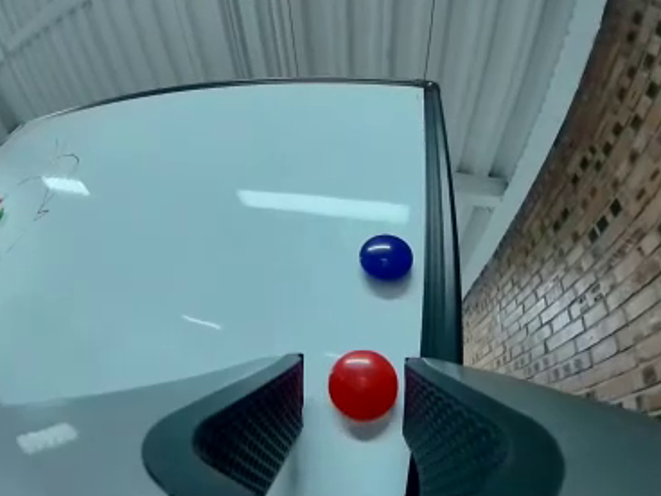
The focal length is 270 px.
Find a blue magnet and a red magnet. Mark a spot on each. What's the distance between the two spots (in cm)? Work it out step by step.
Blue magnet: pixel (387, 257), depth: about 14.3 cm
Red magnet: pixel (361, 385), depth: about 9.8 cm
Difference in the image plane: about 4.8 cm
Depth difference = 14.3 - 9.8 = 4.5 cm
Straight-line distance = sqrt(difference in the image plane^2 + depth difference^2) = sqrt(4.8^2 + 4.5^2) = 6.6 cm
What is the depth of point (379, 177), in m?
0.204
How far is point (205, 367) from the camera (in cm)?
12.6
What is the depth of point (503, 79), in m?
1.266
